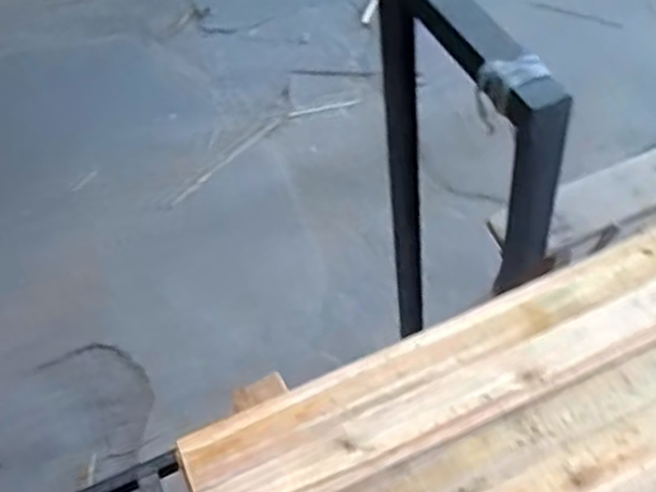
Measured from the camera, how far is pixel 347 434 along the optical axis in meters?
0.556

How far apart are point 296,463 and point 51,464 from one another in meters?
1.837

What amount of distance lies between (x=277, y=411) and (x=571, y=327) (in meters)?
0.230

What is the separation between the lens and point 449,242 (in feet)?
7.842

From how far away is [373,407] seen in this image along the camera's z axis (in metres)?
0.566

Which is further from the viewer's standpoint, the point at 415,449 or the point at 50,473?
the point at 50,473

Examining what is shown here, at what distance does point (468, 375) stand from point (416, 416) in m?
0.050

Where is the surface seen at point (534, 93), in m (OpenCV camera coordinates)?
(0.242, -0.179, 0.906)

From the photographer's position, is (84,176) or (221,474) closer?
(221,474)

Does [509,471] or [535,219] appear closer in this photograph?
[509,471]

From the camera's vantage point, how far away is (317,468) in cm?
54.7

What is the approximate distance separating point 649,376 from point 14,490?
2012mm

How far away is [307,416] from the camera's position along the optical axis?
57.0cm

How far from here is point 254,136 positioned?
2838mm

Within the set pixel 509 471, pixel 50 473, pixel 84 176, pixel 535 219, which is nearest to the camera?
pixel 509 471

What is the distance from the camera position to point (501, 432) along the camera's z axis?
1.792 ft

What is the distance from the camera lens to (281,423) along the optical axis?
1.865 ft

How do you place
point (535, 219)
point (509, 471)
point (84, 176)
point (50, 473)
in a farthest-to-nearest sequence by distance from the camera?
point (84, 176) → point (50, 473) → point (535, 219) → point (509, 471)

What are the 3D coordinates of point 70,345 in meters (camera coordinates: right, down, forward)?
(-0.834, 0.321, 2.466)

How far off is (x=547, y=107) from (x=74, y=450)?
5.839 ft

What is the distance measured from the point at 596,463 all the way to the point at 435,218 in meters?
1.879

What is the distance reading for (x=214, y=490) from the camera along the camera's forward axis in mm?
546

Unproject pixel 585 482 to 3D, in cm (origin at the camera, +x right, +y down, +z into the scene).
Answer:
(17.3, 15.9, 51.9)
